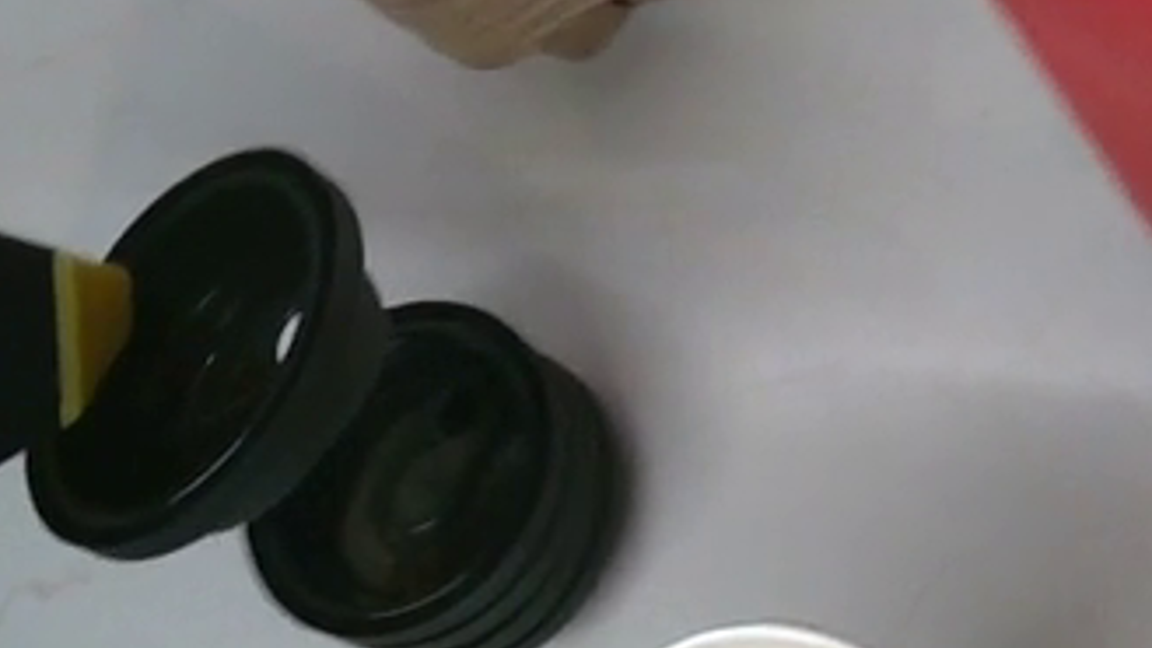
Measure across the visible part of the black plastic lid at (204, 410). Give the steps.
Actual size ~ 8.5 cm
Opposite edges: (148, 554), (303, 163)
Apparent size = sqrt((303 - 148)**2 + (554 - 163)**2) = 421 px
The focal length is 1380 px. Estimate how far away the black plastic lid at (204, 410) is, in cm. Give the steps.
Distance from the camera = focal length * actual size / apparent size = 1380 * 8.5 / 421 = 27.9 cm
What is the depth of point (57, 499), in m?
0.288
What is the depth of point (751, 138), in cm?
38.1
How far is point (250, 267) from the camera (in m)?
0.301
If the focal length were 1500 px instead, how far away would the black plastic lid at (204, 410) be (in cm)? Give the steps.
Distance from the camera = focal length * actual size / apparent size = 1500 * 8.5 / 421 = 30.3 cm
